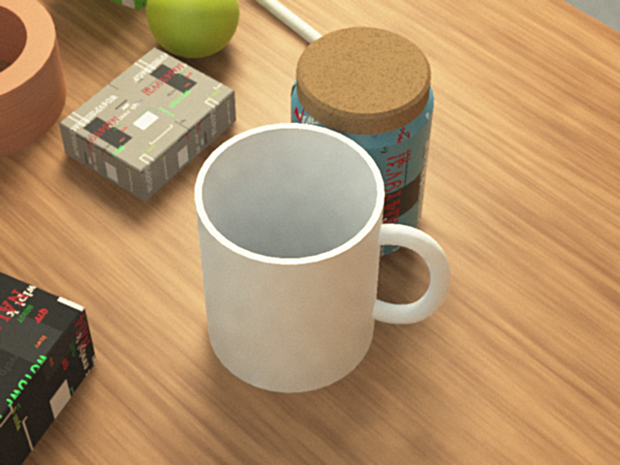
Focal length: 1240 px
<question>what depth is pixel column 274, row 357 at
[cm]</question>
<answer>~61.9 cm</answer>
<question>Which is the more distant of pixel column 212, row 57 and pixel column 336, row 351?</question>
<answer>pixel column 212, row 57</answer>
<question>Roughly how far is the mug at pixel column 299, row 217 from the box at pixel column 148, row 123 in the actual scene? [cm]</question>
<answer>~12.3 cm</answer>
<question>How far is pixel column 205, row 199 from pixel column 417, row 294? [cm]</question>
<answer>~14.4 cm</answer>
<question>Please tell me the depth of pixel column 417, row 294 as seen from the camera. [cm]</question>
<answer>~68.4 cm</answer>
<question>Let me know the depth of the box at pixel column 148, row 123. [cm]</question>
<answer>~73.0 cm</answer>
